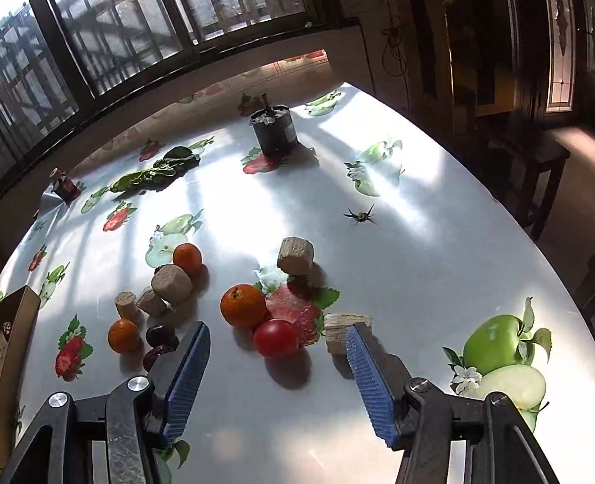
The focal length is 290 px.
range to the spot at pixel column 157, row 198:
42 centimetres.
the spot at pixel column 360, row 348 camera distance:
10 centimetres.
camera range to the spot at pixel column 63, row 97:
102 centimetres.
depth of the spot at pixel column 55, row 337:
26 centimetres.
